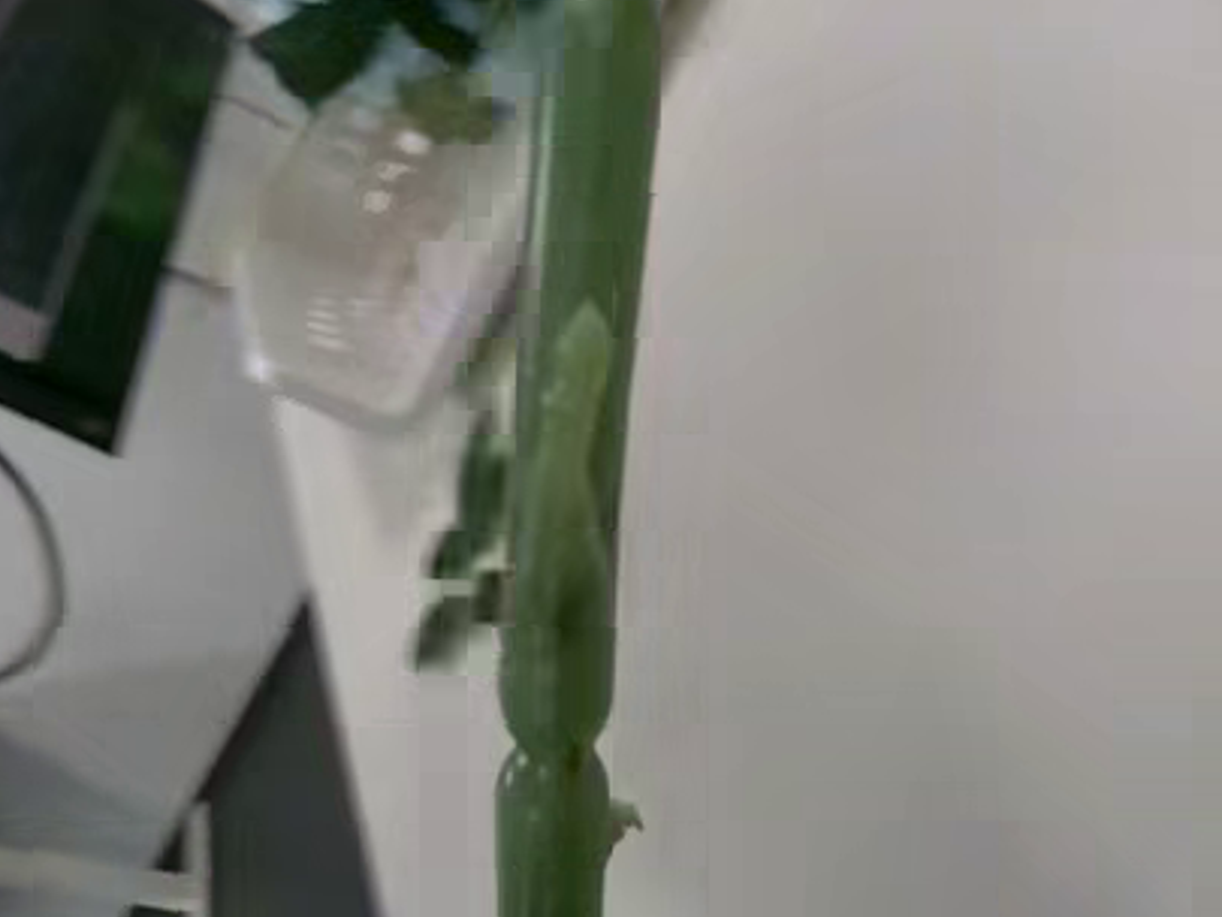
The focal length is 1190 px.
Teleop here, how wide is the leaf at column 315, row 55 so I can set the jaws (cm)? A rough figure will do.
~5cm
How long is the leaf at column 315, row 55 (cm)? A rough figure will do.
~8cm
